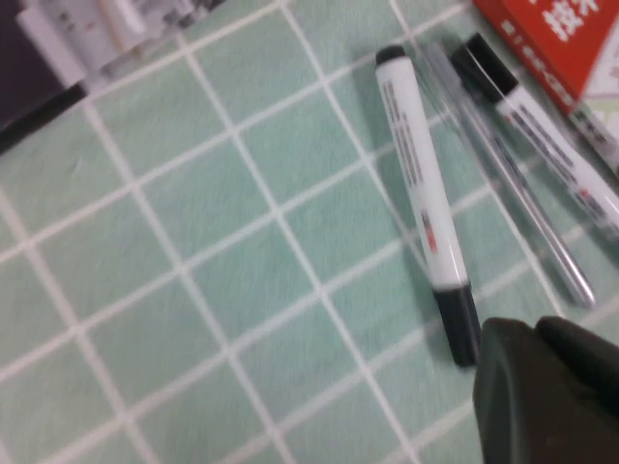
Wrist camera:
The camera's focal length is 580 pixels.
Operator: Give the depth of the spot at column 60, row 28 relative to the camera. (Unit: centimetres)
Robot: 21.6
Operator: Quick one: depth of the spot at column 282, row 424 in centimetres?
Robot: 22.3
Operator: need distance the spot at column 60, row 28 to the spot at column 409, row 170
(Unit: centimetres)
Robot: 14.4
Operator: 18 centimetres: is the spot at column 409, row 170 farther than that from the camera?
Robot: yes
Operator: depth from camera for the spot at column 474, row 373
(Unit: centimetres)
Robot: 24.0
